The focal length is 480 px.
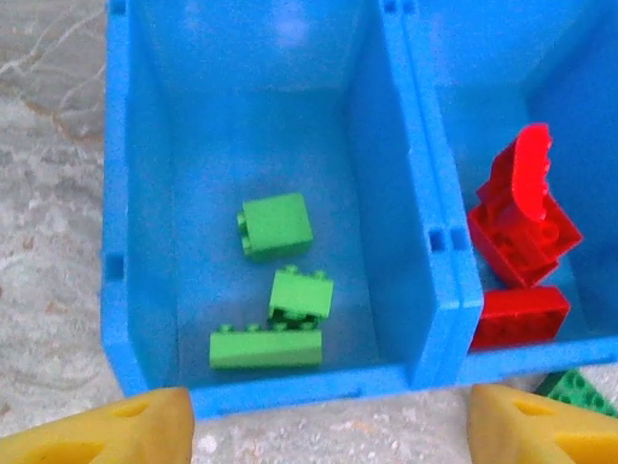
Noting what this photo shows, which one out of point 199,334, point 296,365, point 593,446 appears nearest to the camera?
point 593,446

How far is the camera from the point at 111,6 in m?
0.240

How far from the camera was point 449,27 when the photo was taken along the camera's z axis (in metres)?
0.311

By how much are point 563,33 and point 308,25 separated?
18.2 cm

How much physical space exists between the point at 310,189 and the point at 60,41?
0.220 meters

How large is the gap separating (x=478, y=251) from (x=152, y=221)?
218mm

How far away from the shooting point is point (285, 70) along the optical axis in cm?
33.3

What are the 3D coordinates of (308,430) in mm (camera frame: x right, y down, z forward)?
(0, 122, 290)

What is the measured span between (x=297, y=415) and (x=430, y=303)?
128mm

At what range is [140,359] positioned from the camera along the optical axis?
0.672 feet

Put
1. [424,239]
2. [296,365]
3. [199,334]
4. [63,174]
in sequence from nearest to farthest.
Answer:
[424,239], [296,365], [199,334], [63,174]

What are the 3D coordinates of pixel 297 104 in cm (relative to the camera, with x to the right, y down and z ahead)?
(-0.8, -9.5, 35.5)

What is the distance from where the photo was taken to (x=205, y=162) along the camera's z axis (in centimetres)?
33.5

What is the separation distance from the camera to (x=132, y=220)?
213 mm

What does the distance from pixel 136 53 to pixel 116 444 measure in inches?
8.91

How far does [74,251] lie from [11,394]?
0.091 m

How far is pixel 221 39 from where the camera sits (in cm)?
29.8

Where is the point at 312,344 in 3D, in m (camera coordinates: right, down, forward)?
(0.002, 0.064, 0.270)

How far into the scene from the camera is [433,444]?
295mm

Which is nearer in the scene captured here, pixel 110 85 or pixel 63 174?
pixel 110 85

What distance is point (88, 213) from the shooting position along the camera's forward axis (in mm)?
320

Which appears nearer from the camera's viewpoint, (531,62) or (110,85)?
(110,85)

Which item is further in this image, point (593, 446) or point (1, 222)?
point (1, 222)
